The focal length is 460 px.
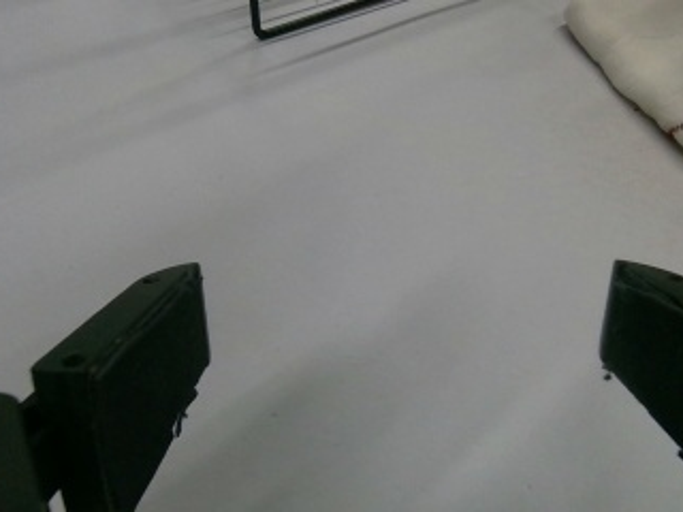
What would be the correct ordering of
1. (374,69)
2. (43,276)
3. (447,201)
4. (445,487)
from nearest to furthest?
(445,487)
(43,276)
(447,201)
(374,69)

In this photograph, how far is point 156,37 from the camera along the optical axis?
9.27 inches

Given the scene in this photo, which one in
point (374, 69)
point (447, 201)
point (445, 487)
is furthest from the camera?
point (374, 69)

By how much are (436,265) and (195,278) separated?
3.91 inches

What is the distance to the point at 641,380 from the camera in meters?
0.081

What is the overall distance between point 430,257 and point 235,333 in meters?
0.073

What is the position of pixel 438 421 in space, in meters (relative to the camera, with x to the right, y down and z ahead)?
(0.028, 0.048, 0.134)

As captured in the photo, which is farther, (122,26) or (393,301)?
(122,26)

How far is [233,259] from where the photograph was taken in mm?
162

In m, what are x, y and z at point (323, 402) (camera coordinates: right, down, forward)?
(-0.005, 0.043, 0.135)

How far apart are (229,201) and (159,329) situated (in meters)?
0.107

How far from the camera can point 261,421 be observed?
5.16 inches

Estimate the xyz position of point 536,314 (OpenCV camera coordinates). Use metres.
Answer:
(0.068, 0.020, 0.158)

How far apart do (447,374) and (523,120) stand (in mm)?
140

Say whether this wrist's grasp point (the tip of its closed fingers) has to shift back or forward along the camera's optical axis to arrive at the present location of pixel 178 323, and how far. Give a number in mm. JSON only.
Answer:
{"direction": "back", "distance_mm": 31}

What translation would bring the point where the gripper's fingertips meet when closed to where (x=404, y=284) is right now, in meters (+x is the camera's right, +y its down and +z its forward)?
(0.009, 0.002, 0.048)

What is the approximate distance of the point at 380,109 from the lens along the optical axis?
0.710ft

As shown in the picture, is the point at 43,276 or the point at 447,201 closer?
the point at 43,276

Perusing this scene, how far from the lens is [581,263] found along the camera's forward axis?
0.564 ft

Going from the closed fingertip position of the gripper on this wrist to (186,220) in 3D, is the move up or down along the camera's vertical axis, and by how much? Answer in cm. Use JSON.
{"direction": "up", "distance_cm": 2.0}

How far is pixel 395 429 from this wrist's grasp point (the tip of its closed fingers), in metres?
0.046

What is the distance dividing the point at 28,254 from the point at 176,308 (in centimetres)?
10.7

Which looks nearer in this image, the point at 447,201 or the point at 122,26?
the point at 447,201

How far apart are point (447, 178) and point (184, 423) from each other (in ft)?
0.441

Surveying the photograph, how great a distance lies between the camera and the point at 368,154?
0.649ft

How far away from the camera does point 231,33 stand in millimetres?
244

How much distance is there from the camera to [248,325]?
0.485 feet
